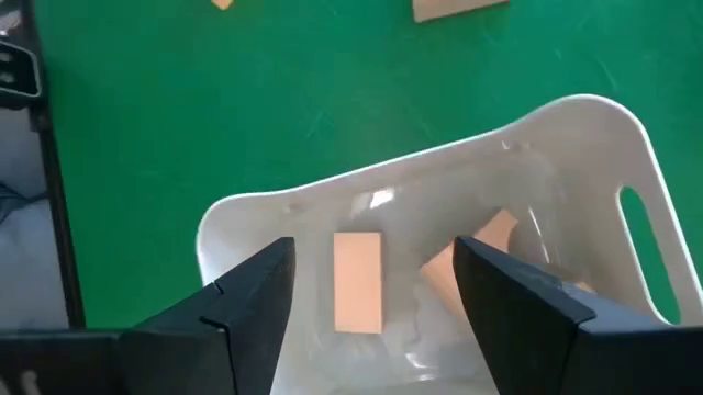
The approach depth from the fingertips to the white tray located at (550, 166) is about 101 mm.
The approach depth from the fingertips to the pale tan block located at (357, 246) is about 97 mm.
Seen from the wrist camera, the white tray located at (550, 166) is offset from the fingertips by 104 mm right.
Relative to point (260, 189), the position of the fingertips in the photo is lower.
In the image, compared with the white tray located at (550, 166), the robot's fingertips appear lower.
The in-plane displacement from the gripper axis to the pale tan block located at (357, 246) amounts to 6 mm left and 49 mm down.
